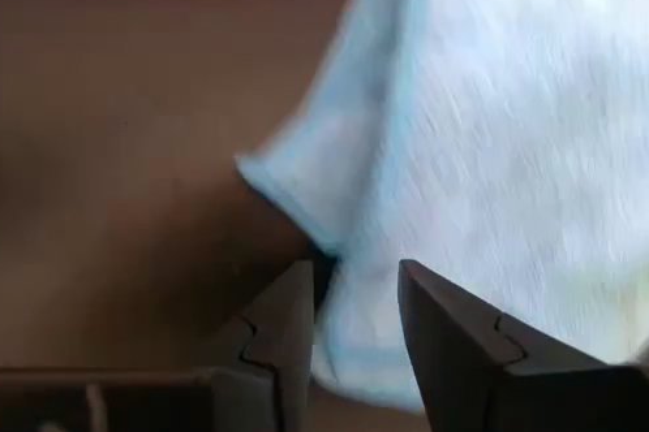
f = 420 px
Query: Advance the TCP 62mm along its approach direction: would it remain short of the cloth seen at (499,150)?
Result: no
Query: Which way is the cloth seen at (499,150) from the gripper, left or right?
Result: The cloth seen at (499,150)? right.
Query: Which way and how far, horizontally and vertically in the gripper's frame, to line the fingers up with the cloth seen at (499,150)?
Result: Move the gripper 50mm to the right and 26mm up.
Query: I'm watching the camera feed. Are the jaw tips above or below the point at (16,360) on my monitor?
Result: The jaw tips appear above the point at (16,360) in the picture.
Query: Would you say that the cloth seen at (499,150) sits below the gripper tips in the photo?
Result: No.
